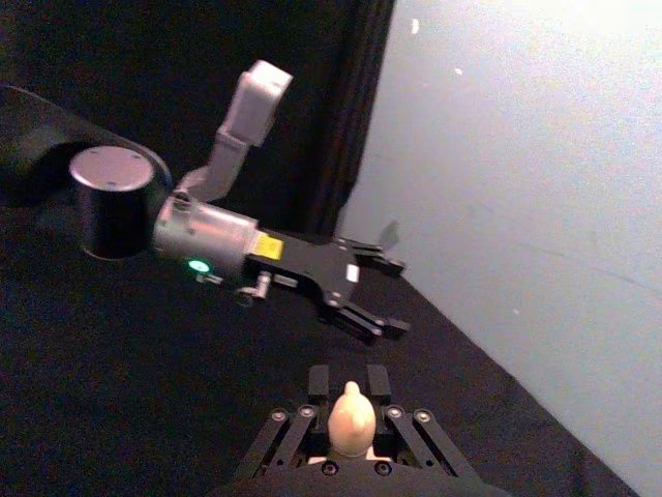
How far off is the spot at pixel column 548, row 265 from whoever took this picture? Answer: 50.5 cm
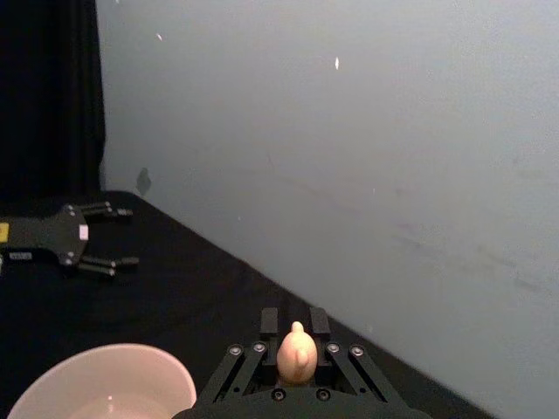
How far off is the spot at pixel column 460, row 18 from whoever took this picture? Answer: 36.0 cm
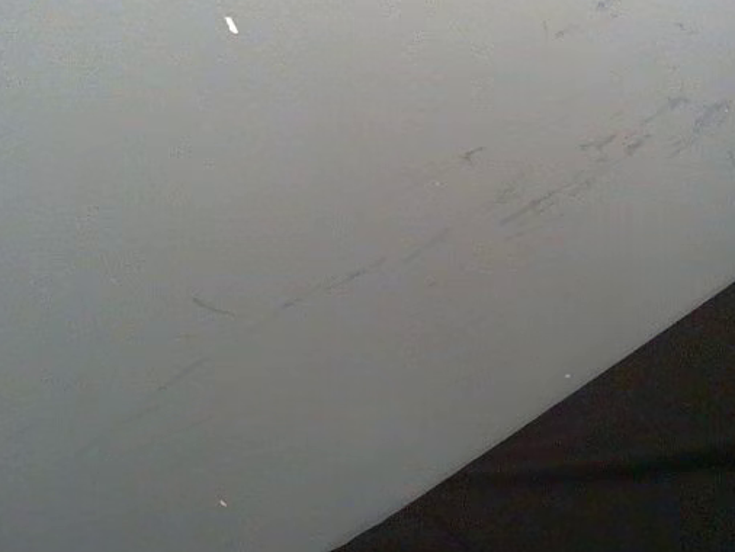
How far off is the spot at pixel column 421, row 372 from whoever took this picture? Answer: 42.9 cm
